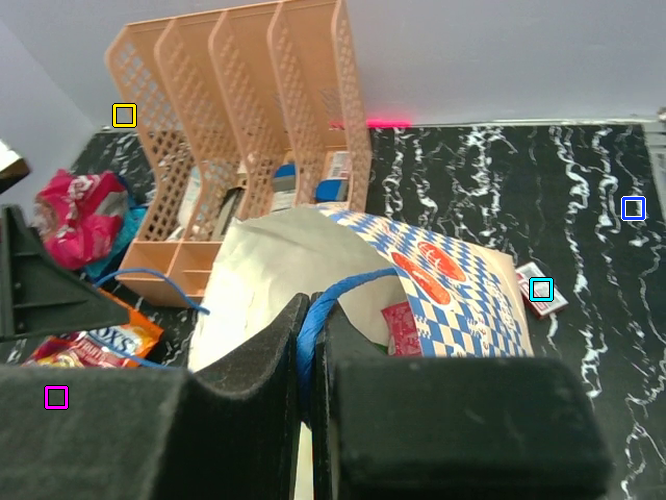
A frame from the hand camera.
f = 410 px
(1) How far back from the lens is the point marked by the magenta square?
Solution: ~3 cm
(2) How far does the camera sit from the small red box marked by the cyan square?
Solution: ~51 cm
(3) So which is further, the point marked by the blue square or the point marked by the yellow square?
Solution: The point marked by the yellow square
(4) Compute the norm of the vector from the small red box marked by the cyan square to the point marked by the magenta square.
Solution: ~56 cm
